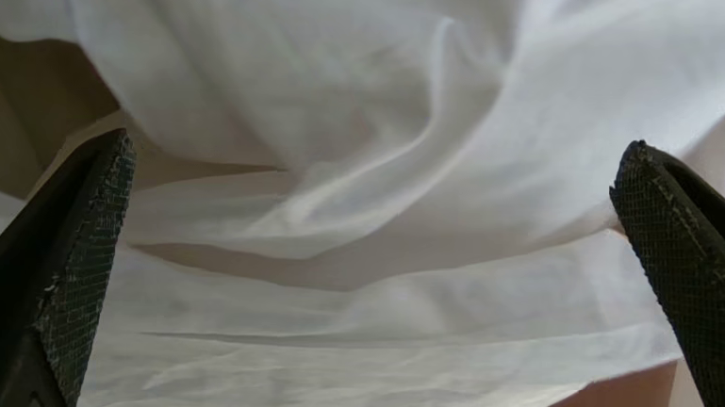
### What's the camera depth reading for the point at 430,9?
15.2 cm

### What's the camera depth reading for the point at 613,14?
16.4 cm

### What's the camera depth reading for the point at 667,282?
10.4 cm

### What's the camera depth reading for the point at 465,10?
15.5 cm

### What's the camera depth reading for the point at 468,114?
16.2 cm

